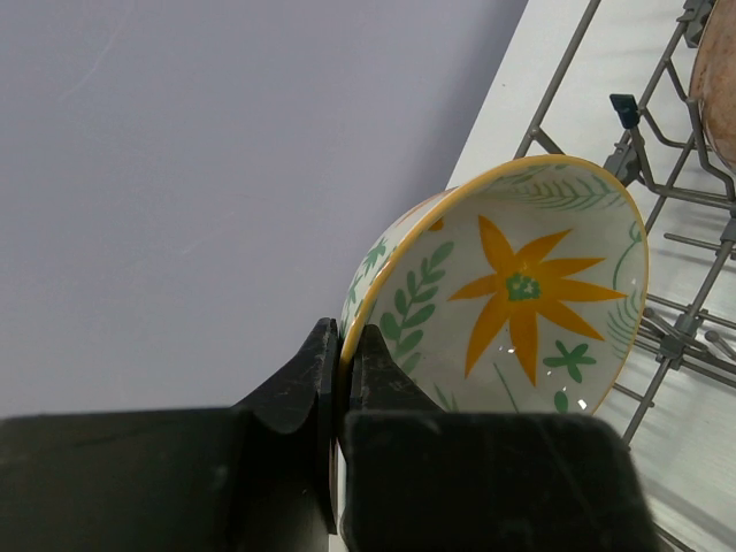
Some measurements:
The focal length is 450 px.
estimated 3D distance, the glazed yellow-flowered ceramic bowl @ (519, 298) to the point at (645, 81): 267 millimetres.
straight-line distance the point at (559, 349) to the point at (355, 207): 306 millimetres.
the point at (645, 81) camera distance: 338 millimetres.
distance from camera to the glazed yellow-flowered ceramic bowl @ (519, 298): 183 millimetres.
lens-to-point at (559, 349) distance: 178 millimetres.
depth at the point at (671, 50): 258 millimetres.
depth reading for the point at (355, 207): 452 millimetres.
